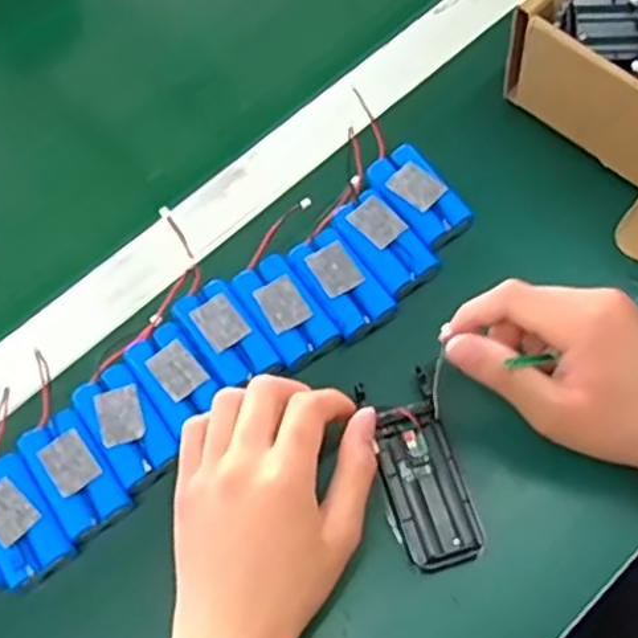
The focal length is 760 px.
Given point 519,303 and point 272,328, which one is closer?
point 519,303

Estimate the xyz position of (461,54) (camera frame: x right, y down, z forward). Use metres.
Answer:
(0.095, -0.175, 0.523)

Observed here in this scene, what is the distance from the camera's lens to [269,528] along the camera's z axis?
0.327 metres

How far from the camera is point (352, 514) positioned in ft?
1.150

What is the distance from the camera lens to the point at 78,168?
1.727m

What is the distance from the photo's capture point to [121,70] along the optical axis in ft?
5.251

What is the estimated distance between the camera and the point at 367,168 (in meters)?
0.484

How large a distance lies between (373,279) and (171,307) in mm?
120

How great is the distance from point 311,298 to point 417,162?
11.5 centimetres

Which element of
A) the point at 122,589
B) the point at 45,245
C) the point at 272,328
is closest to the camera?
the point at 122,589

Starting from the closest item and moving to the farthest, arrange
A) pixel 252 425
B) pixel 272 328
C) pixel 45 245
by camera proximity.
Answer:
pixel 252 425 < pixel 272 328 < pixel 45 245

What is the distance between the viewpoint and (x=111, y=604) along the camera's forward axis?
0.390 meters

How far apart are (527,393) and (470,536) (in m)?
0.081

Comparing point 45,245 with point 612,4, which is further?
point 45,245

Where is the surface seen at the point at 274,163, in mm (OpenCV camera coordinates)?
(-28, -97, 495)

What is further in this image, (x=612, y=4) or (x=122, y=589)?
(x=612, y=4)

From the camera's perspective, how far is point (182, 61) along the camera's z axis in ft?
5.316

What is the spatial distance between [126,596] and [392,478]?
0.152m

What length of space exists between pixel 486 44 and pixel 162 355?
292 mm

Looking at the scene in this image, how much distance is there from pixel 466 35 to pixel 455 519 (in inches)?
13.82

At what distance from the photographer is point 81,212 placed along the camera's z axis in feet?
5.714

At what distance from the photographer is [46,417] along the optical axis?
1.391 ft

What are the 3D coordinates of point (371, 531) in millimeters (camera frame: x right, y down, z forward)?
(28, 113, 397)
